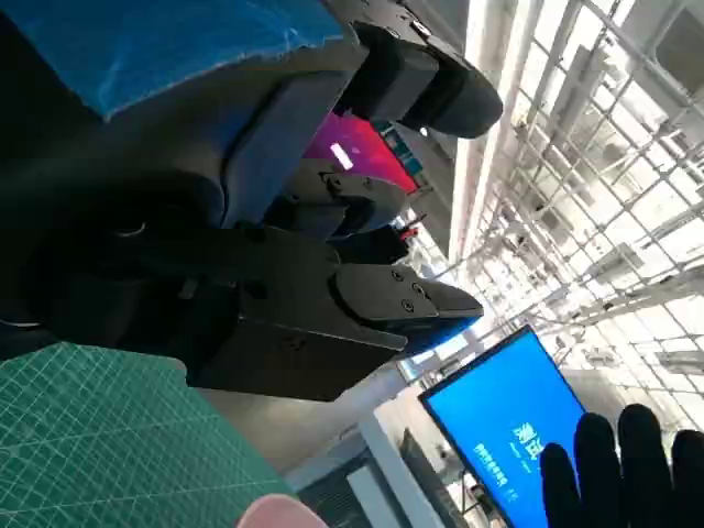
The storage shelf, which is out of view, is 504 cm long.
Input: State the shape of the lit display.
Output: The lit display is rectangular.
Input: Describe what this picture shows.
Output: A tilted wrist-camera view shows black robotic fingers with blue tape above a green gridded mat, with a lit blue screen, black fingertips at the lower right and a bright ceiling of metal grids in the background.
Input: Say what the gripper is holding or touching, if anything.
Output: The gripper doesn't appear to be holding anything.
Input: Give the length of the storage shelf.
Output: The storage shelf is 504 cm long.
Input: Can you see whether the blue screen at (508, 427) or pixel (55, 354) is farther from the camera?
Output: The blue screen at (508, 427)
